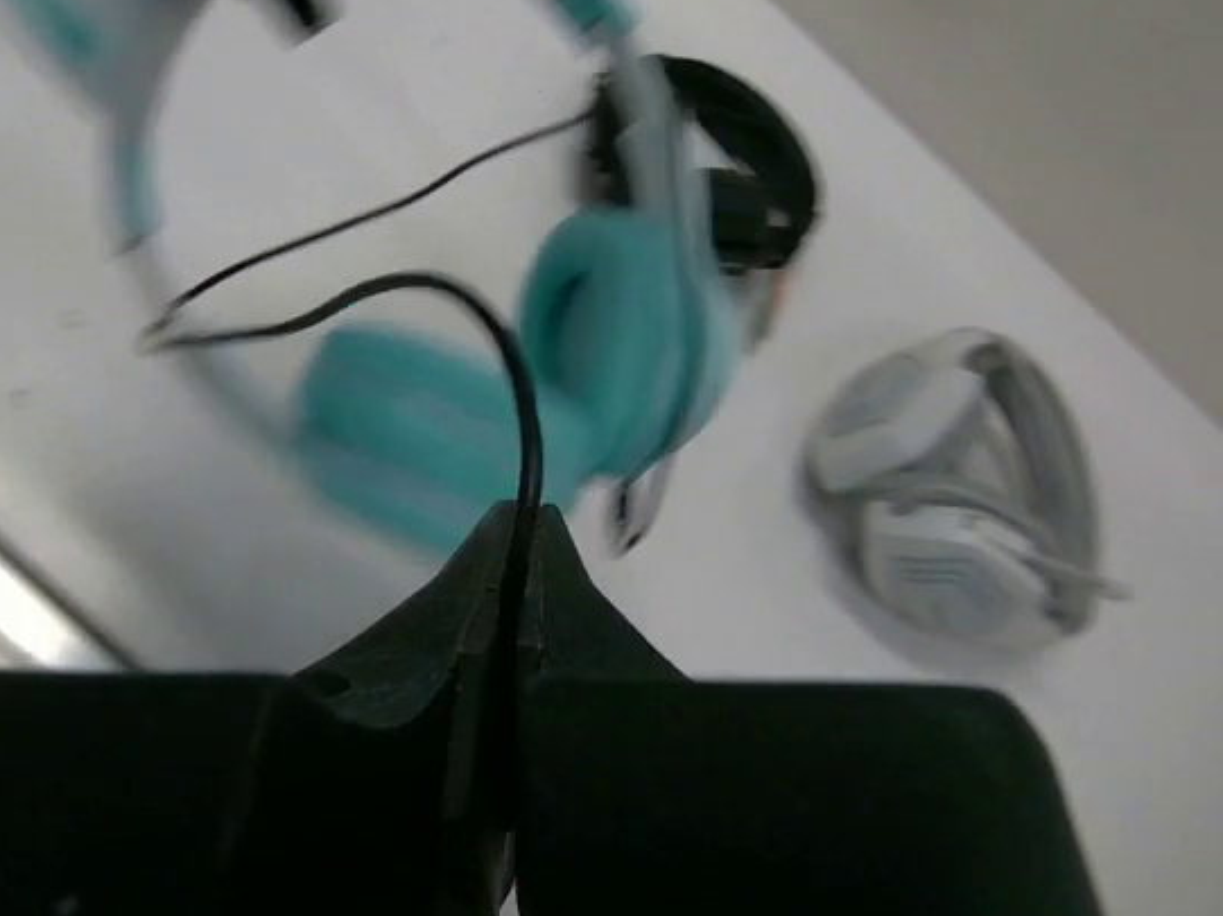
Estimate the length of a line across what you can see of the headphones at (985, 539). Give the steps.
Actual span ≈ 18.4 cm
Opposite edges: (893, 354), (1038, 645)
Apparent span = √((1038 - 893)² + (645 - 354)²) = 325 px
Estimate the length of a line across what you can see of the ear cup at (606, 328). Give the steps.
Actual span ≈ 8.4 cm
Opposite edges: (580, 214), (639, 469)
Apparent span = √((639 - 580)² + (469 - 214)²) = 262 px
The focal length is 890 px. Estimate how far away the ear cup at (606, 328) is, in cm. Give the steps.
Distance from the camera = focal length · actual span / apparent span = 890 · 8.4 / 262 = 28.5 cm
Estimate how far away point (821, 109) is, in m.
0.717
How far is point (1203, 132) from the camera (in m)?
0.639
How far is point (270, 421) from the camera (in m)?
0.411
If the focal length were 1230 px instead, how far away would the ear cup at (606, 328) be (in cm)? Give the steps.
Distance from the camera = focal length · actual span / apparent span = 1230 · 8.4 / 262 = 39.4 cm
